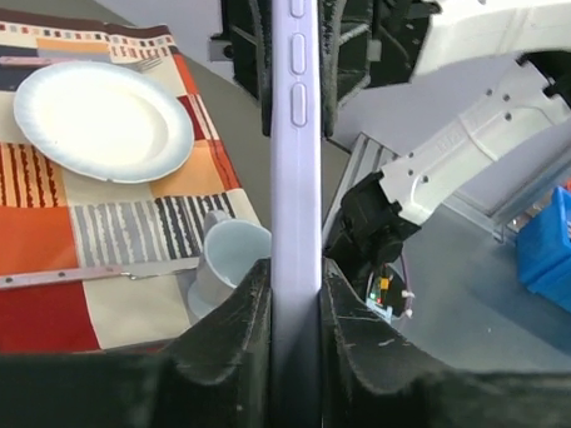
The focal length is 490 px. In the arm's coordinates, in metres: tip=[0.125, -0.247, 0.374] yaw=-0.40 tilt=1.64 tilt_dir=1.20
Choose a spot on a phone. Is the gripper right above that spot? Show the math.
Phone: pixel (296, 267)
Going straight down, the gripper lands: below the image
Error right in the image ~ -0.012 m
Error up in the image ~ -0.023 m (measured in the arm's xy plane; from this camera angle, the point appears above the landing spot)
Image right, in the arm's axes = (cos(yaw), sin(yaw)) = (cos(-0.40), sin(-0.40)) = (0.921, -0.389)
Image up, in the arm's axes = (-sin(yaw), cos(yaw)) = (0.389, 0.921)
Move = error right * image right + error up * image up = -0.012 * (0.921, -0.389) + (-0.023) * (0.389, 0.921) = (-0.020, -0.017) m
New position = tip + move = (0.125, -0.247) + (-0.020, -0.017) = (0.105, -0.264) m
Distance to move = sqrt((-0.020)**2 + (-0.017)**2) = 0.026 m
Lined up (within 0.02 m)? 0.026 >= 0.02, so no
